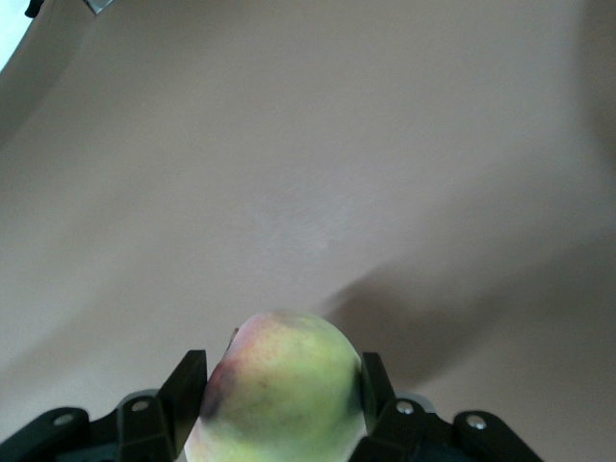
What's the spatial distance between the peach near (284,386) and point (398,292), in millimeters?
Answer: Best guess: 137 millimeters.
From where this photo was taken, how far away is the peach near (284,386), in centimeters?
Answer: It's 13.0 centimeters away.
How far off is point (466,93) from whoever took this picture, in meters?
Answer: Its depth is about 0.229 meters.
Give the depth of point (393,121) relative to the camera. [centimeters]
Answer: It's roughly 24.4 centimeters from the lens.
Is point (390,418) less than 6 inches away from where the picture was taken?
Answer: Yes
